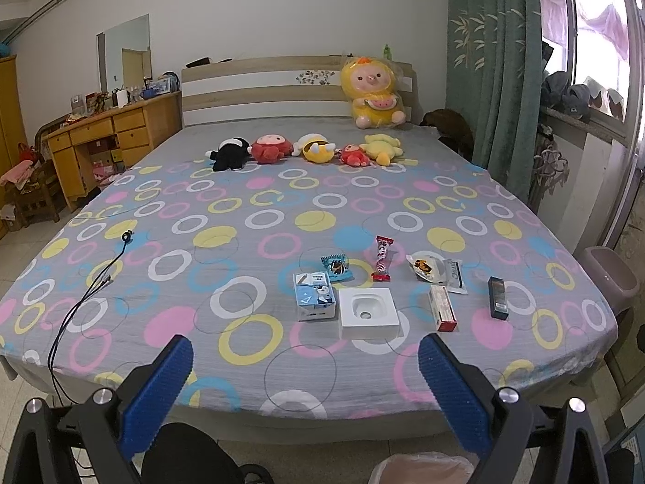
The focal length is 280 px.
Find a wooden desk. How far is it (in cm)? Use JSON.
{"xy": [132, 138], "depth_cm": 159.3}
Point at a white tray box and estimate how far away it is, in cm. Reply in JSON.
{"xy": [369, 312], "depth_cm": 48.6}
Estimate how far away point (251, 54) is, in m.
1.715
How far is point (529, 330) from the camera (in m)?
0.420
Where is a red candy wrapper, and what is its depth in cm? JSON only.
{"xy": [383, 257], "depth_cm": 58.0}
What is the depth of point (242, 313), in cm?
49.2
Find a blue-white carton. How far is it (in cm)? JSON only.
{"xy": [315, 301], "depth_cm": 46.3}
